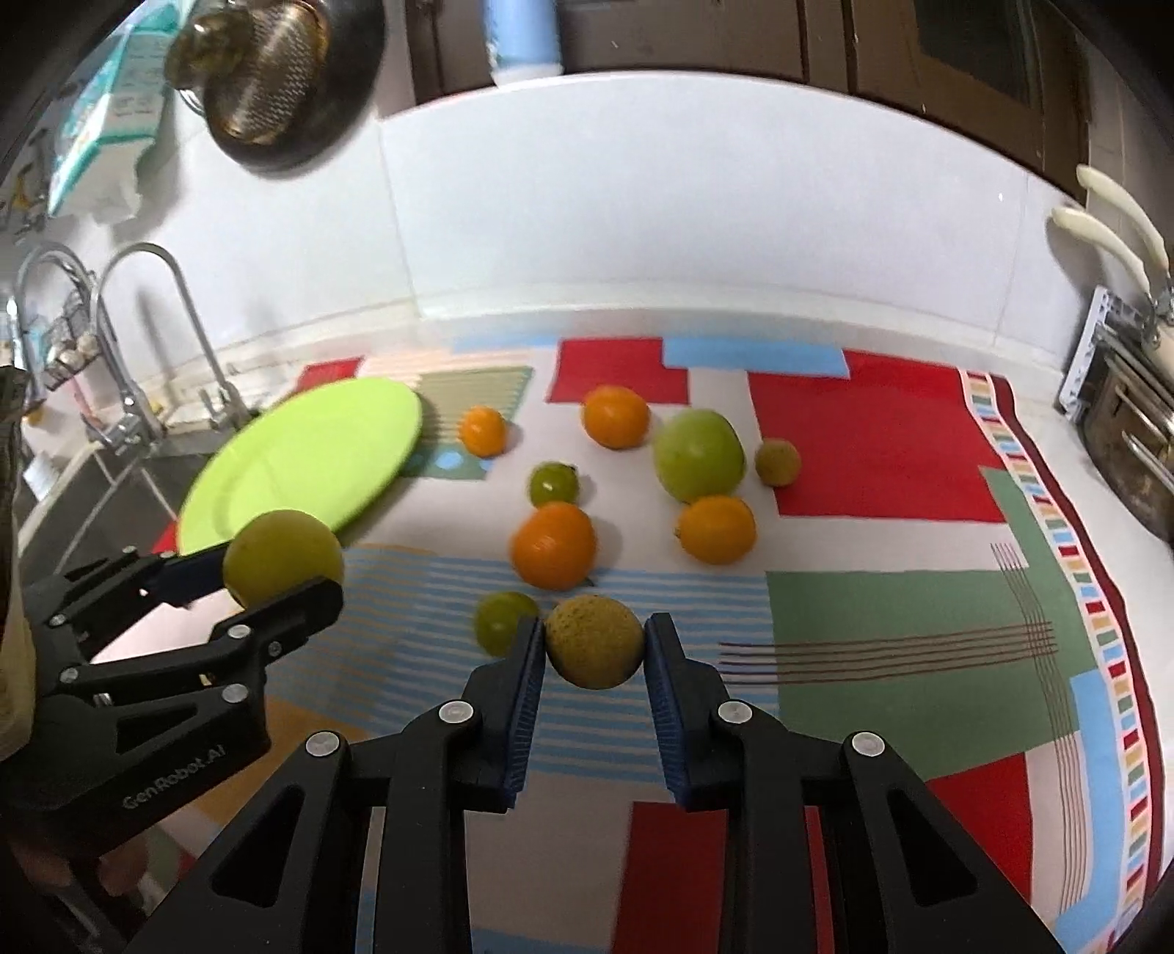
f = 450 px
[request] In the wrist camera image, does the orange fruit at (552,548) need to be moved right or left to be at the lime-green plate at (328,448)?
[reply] left
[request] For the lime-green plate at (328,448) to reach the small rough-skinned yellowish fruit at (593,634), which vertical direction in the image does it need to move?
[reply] down
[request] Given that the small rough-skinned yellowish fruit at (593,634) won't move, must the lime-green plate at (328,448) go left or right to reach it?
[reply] right
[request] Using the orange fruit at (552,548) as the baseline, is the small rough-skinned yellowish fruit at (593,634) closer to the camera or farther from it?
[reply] closer
